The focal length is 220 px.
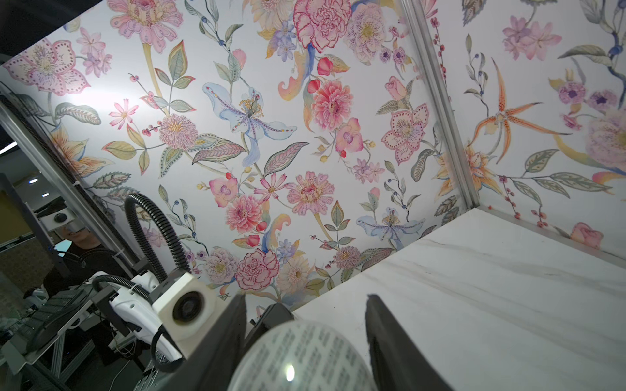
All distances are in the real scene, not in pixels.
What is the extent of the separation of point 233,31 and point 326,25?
0.826 ft

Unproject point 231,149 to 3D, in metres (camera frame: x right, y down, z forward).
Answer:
(-0.219, -0.104, 0.647)

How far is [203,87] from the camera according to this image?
1.970 feet

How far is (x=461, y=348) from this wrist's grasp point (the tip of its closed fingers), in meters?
0.50

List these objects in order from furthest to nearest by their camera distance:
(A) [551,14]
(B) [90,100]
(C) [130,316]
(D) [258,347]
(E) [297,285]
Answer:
(E) [297,285], (B) [90,100], (A) [551,14], (C) [130,316], (D) [258,347]

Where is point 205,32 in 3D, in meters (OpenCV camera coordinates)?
(-0.263, -0.380, 0.573)

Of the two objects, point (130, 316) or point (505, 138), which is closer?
point (130, 316)

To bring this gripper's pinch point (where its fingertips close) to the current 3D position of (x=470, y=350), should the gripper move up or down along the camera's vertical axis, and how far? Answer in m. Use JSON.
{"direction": "down", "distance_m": 0.233}

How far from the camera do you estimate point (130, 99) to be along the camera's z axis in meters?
0.58

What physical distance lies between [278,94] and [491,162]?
62.3cm

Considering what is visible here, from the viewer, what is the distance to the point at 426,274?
1.928ft

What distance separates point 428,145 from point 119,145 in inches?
36.53

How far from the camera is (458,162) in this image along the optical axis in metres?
0.71

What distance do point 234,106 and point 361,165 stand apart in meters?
0.42

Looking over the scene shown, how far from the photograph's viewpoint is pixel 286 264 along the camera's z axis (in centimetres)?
75.3

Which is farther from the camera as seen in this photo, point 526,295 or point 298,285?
point 298,285

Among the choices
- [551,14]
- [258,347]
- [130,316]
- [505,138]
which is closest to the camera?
[258,347]

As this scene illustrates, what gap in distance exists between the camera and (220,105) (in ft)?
2.02

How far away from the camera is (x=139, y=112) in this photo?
595 mm

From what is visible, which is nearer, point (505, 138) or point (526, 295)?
point (526, 295)

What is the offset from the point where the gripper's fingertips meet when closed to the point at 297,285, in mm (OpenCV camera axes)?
(-29, 276, 682)

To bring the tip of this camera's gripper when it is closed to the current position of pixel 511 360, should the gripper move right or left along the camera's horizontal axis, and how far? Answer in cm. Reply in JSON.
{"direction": "right", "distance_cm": 34.7}

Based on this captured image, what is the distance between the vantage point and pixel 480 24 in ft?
1.57

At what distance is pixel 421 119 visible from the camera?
694 millimetres

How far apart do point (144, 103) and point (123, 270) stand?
44.8cm

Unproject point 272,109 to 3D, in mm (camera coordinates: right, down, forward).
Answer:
(-98, -211, 636)

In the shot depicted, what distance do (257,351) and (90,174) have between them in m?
0.80
